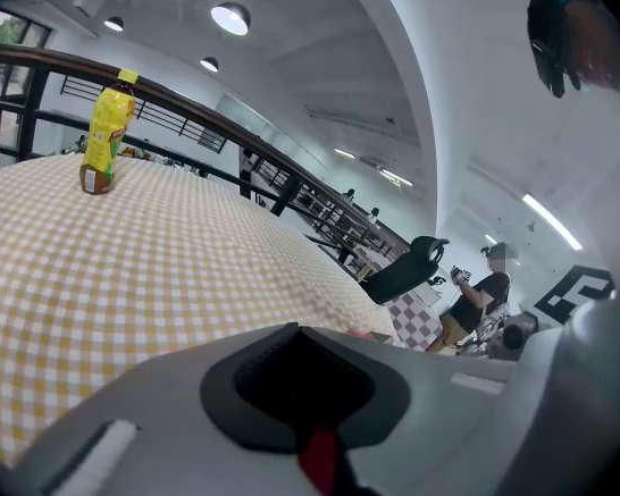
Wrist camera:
point (x=183, y=133) depth estimate: 4.53 meters.
point (x=332, y=282) compared to point (x=393, y=204), nearer: Point (x=332, y=282).
point (x=276, y=101)-point (x=440, y=221) closer to camera: Point (x=440, y=221).
range delta point (x=292, y=103) minus point (x=259, y=236): 5.22 meters.
spatial distance point (x=276, y=101) to point (x=292, y=103): 0.69 meters.
